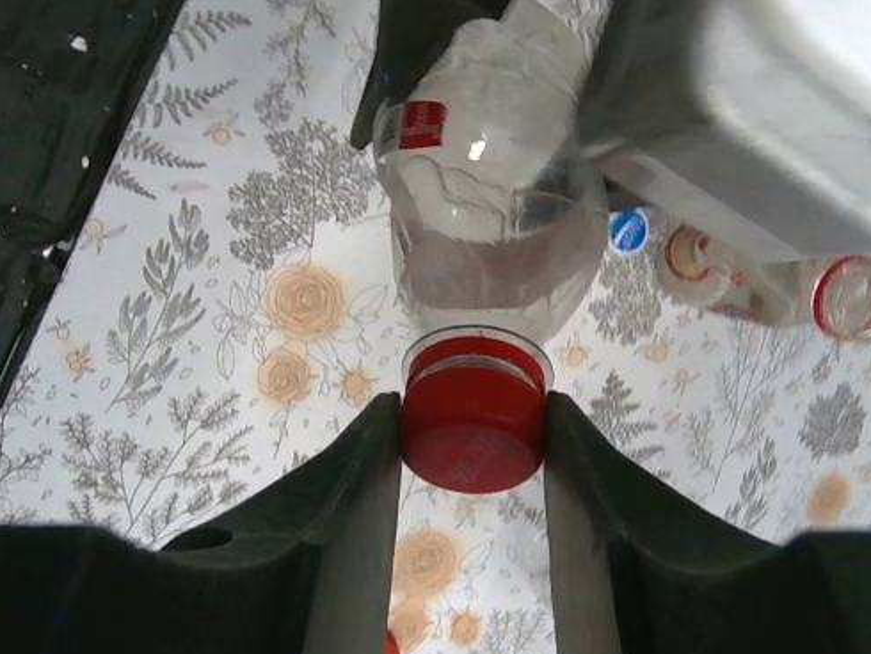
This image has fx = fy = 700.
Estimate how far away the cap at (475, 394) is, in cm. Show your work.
True span ≈ 3.4 cm
Endpoints: (467, 493), (482, 327)
Span in pixels = √((482 − 467)² + (493 − 327)²) = 167 px
Depth = focal length × true span ÷ span in pixels = 700 × 3.4 ÷ 167 = 14.3 cm
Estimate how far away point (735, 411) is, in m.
0.48
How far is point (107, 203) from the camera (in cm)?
32.6
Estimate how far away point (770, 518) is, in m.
0.51
